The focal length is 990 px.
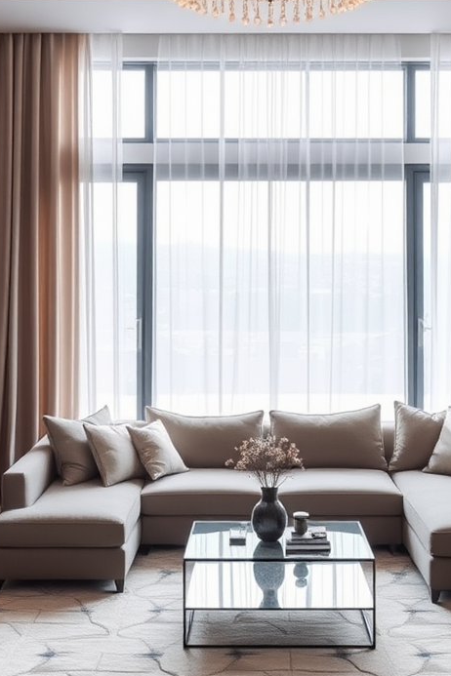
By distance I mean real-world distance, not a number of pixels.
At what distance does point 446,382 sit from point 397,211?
1.13m

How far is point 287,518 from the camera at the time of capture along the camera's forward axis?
14.9ft

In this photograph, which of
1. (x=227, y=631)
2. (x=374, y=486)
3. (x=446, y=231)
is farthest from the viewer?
(x=446, y=231)

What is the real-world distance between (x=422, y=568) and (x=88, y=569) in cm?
154

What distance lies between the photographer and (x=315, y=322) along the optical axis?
245 inches

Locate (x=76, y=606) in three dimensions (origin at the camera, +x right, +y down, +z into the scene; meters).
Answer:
(-0.65, 1.17, 4.48)

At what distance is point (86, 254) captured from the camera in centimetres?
620

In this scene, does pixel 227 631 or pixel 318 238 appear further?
pixel 318 238

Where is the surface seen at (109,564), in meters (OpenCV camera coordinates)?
(-0.53, 1.02, 4.62)

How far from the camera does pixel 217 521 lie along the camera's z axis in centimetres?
490

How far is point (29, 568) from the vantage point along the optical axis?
15.2ft

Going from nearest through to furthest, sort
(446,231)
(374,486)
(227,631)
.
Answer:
(227,631) → (374,486) → (446,231)

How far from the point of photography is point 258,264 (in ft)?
20.3

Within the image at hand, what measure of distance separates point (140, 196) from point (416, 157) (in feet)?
5.83

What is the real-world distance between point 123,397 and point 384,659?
293 centimetres

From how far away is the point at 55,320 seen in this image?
6.17 m

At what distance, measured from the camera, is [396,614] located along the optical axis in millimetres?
4329

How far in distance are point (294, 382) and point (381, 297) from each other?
77 cm

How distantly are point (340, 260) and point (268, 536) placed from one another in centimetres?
239

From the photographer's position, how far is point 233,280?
6214 millimetres

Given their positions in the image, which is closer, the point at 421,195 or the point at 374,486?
the point at 374,486

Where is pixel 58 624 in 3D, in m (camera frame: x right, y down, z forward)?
(-0.69, 1.19, 4.25)
